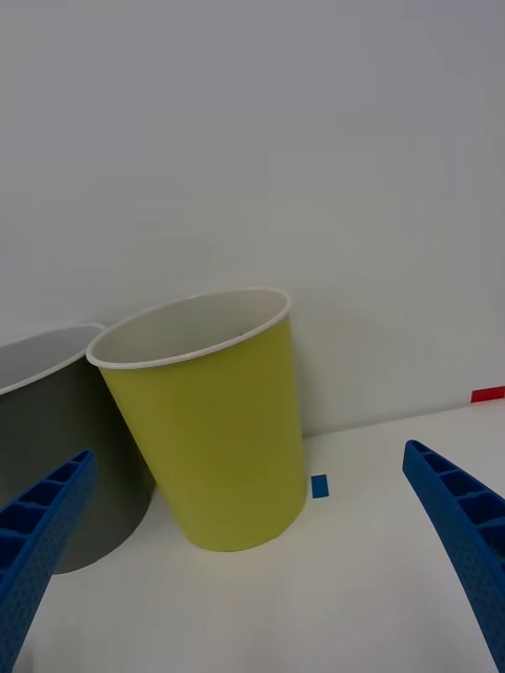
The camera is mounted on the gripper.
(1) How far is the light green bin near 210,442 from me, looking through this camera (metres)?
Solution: around 0.366 metres
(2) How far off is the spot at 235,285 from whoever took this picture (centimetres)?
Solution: around 50.4 centimetres
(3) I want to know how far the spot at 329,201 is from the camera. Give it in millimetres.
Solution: around 464 millimetres
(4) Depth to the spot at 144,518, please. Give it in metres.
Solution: around 0.494 metres
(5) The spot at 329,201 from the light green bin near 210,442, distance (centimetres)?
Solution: around 29.3 centimetres
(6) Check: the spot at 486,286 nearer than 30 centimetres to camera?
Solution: no
